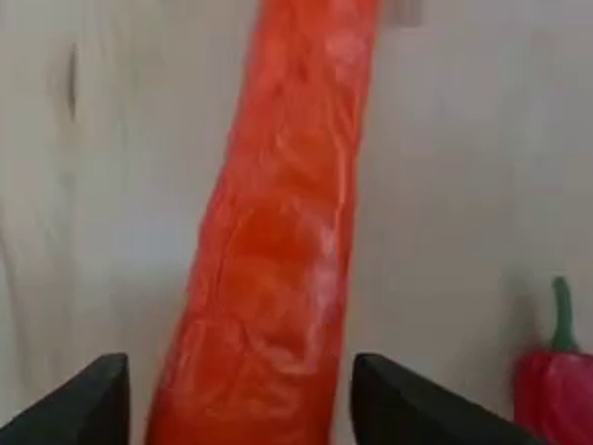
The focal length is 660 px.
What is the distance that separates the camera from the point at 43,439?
0.226ft

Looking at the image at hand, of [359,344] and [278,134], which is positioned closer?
[278,134]

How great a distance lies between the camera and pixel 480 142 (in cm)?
12.5

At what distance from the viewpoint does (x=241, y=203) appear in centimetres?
9.4

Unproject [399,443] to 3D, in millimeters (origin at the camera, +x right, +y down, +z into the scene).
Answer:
(13, 29, 88)

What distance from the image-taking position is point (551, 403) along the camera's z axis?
11.6 cm

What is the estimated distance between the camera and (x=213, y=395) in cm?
8.8

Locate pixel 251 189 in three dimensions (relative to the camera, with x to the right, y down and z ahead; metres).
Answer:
(-0.007, -0.005, 0.094)

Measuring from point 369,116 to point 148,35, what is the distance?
4.4cm

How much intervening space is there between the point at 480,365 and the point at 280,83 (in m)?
0.06

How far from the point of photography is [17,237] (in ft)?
0.40

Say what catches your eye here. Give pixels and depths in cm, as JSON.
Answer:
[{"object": "carrot", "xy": [266, 288], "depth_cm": 9.1}, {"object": "red chilli", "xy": [569, 397], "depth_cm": 11.6}]

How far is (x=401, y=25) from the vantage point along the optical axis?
4.92 inches

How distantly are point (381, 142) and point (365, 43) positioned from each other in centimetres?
2.6

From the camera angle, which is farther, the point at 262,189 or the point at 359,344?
the point at 359,344

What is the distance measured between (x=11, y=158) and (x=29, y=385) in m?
0.04

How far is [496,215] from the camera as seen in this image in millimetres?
125

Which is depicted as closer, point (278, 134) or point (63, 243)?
point (278, 134)
